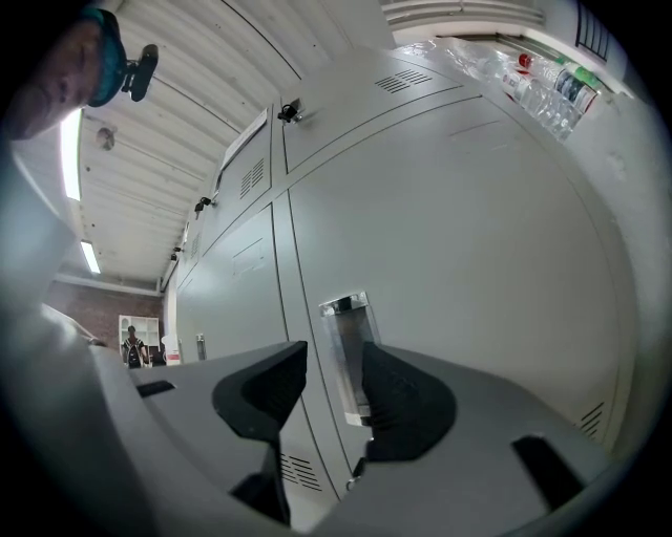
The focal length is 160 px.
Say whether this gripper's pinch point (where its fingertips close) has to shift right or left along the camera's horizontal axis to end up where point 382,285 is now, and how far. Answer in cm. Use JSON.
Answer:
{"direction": "right", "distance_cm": 4.0}

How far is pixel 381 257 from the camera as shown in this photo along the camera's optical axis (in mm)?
115

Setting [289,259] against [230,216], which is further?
[230,216]

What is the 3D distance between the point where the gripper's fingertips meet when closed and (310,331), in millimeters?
31

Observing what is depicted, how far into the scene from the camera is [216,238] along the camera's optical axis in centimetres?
27.5

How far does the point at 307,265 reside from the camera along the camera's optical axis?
0.147 m

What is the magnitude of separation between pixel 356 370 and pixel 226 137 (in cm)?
194.3

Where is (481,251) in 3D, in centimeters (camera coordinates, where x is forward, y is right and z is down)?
(8.2, 9.5, -0.9)

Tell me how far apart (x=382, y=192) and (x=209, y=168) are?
208.7 cm

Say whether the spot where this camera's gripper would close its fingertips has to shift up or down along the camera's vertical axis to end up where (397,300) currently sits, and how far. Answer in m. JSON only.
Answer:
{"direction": "up", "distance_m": 0.029}

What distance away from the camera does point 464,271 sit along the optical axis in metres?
0.086

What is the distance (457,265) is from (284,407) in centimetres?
13.2

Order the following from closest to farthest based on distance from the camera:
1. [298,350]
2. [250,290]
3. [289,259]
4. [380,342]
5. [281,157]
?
[298,350], [380,342], [289,259], [250,290], [281,157]

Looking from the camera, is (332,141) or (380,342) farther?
(332,141)

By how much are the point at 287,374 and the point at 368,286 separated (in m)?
0.078

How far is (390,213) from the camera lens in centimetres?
11.8

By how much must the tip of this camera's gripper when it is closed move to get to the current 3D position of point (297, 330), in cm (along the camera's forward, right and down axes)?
(3.2, -2.9, 0.8)

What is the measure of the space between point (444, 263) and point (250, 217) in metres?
0.247

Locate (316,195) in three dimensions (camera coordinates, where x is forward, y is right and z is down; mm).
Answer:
(158, -21, -74)

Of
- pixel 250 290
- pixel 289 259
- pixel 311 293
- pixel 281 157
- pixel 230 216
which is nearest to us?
pixel 311 293

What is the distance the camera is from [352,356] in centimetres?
11.0

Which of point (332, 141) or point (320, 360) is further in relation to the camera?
point (332, 141)

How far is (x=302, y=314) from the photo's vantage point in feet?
0.457

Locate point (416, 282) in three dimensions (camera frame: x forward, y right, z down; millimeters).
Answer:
(100, 54, 12)

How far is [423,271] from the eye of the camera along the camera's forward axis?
9.9 cm

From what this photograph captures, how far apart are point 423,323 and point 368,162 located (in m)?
0.147

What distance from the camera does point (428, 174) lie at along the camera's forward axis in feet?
0.350
